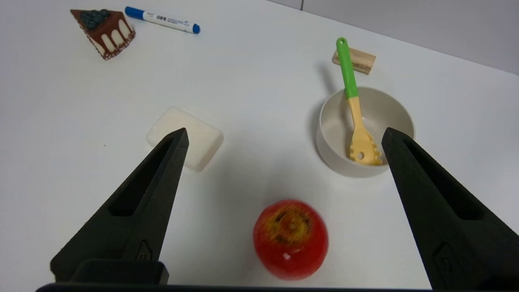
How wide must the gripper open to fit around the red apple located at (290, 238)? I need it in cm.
7.1
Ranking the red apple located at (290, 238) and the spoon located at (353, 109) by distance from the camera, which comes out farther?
spoon
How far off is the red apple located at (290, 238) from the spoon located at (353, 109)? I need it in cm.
19.5
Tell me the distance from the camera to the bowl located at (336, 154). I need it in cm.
30.5
